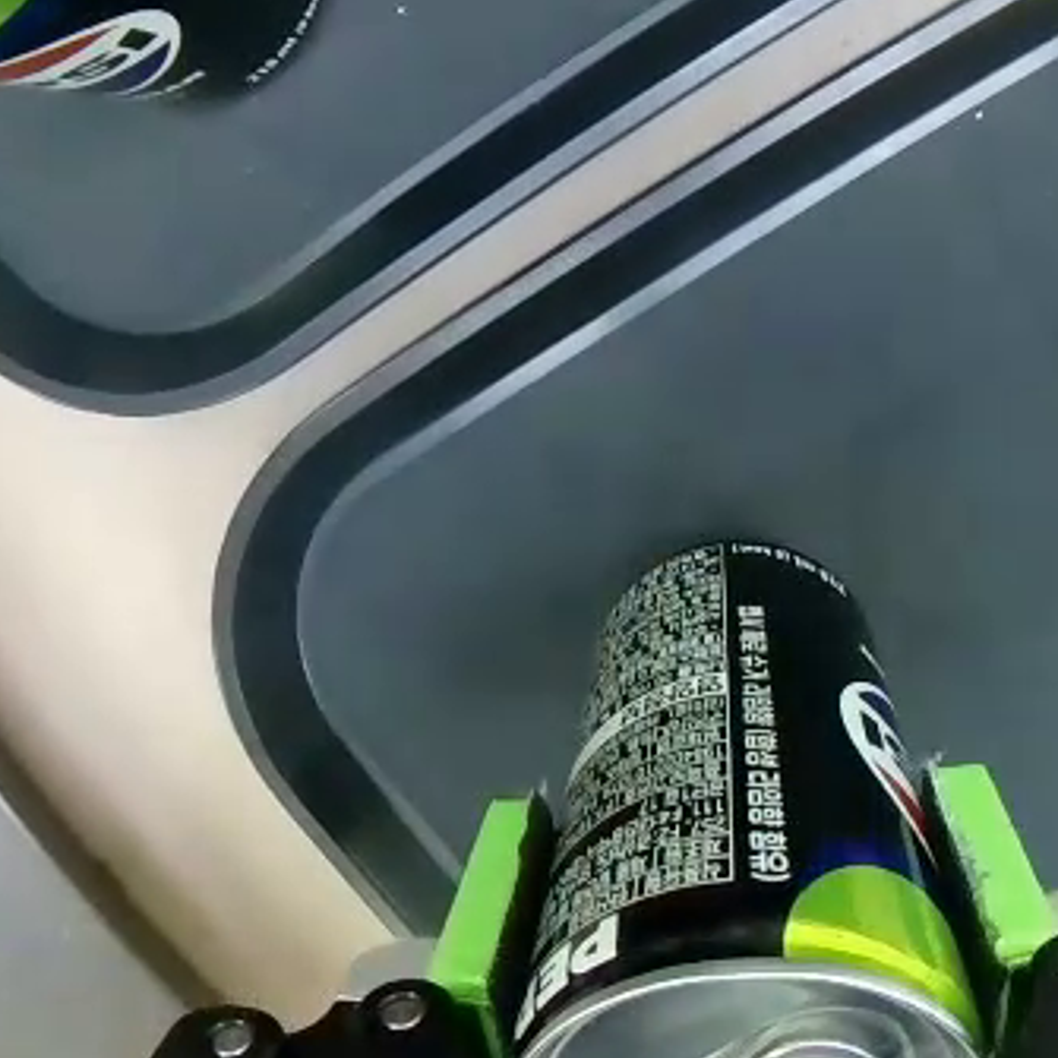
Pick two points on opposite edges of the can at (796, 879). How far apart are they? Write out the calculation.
Real size ~ 4.4 cm
Endpoints: (549, 892), (934, 873)
Size in pixels = sqrt((934 - 549)**2 + (892 - 873)**2) = 385 px
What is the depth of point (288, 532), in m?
0.208
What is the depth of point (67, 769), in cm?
22.0
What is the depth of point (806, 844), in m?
0.118
